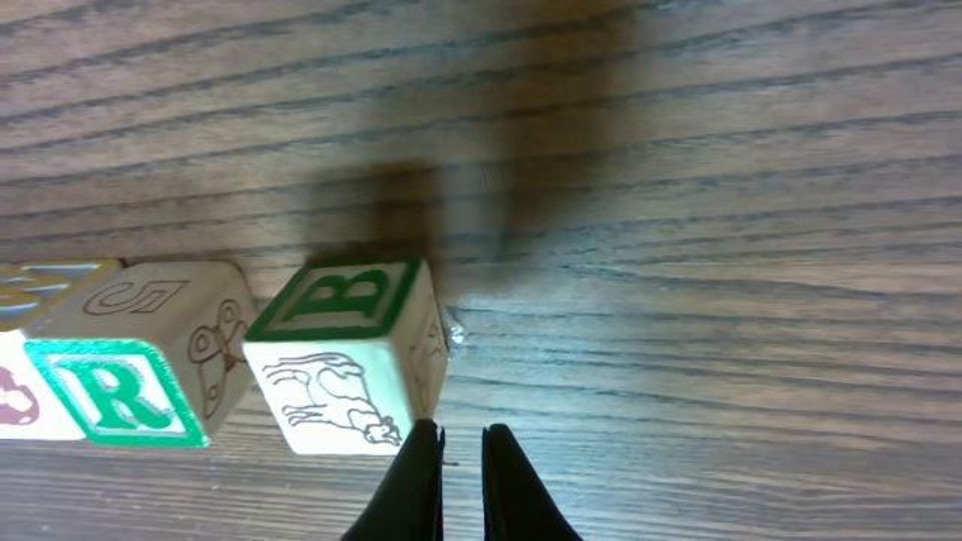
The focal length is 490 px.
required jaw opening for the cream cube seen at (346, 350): 4.3 centimetres
